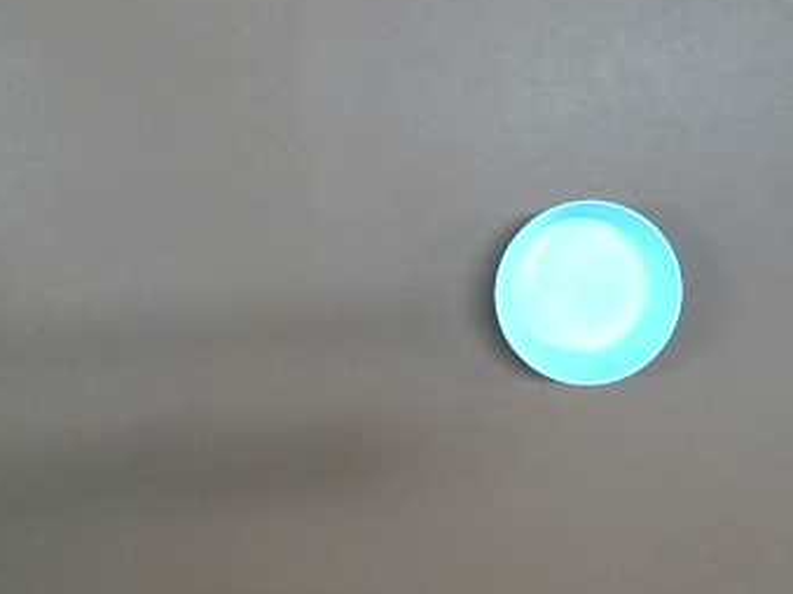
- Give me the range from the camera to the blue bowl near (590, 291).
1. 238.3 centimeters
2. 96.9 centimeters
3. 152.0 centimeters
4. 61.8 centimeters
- 4
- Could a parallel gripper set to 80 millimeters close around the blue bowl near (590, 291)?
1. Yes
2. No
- 2
